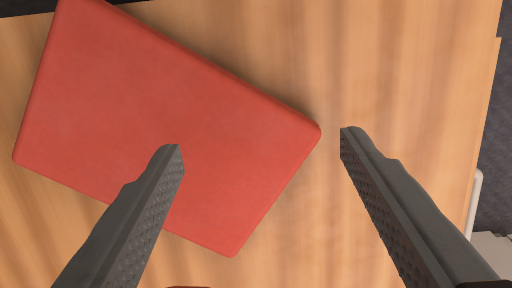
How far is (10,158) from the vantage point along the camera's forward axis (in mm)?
307

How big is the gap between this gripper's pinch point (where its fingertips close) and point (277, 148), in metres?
0.102

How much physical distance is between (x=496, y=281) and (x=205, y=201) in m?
0.242

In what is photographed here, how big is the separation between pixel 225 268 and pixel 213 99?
203mm

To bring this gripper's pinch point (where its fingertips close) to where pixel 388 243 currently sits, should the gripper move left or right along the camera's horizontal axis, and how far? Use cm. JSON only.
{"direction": "right", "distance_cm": 4.0}

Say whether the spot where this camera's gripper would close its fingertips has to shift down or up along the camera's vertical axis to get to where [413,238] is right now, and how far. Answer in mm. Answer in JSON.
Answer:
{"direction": "down", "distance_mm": 22}

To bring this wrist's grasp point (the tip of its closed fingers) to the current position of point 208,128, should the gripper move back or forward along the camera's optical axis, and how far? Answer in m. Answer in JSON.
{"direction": "forward", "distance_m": 0.094}

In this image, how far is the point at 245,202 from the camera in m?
0.291

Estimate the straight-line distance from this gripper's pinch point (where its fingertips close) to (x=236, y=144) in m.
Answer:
0.101

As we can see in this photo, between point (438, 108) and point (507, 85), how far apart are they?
1.148 m

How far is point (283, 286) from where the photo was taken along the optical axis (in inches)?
14.63

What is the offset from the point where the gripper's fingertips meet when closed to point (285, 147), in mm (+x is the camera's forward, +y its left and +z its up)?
(100, -22, 0)

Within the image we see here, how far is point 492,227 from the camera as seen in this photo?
140.7 centimetres

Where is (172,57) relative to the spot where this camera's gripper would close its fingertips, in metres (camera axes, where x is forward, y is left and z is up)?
(0.071, 0.063, 0.067)

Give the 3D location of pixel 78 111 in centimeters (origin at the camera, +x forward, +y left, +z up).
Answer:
(25.7, 14.0, 2.6)

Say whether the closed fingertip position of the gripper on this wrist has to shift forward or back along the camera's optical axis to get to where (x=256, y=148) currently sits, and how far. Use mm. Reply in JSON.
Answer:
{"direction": "forward", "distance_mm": 101}

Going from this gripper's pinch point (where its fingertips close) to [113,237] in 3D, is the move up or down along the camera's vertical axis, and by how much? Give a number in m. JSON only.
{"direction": "down", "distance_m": 0.026}

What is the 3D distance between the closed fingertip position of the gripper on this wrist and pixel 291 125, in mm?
98

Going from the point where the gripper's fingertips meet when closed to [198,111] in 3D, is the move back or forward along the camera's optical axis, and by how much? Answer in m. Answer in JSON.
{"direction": "forward", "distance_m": 0.088}

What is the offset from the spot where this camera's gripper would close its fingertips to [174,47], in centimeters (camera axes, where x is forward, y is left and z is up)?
(7.3, 6.2, 7.4)
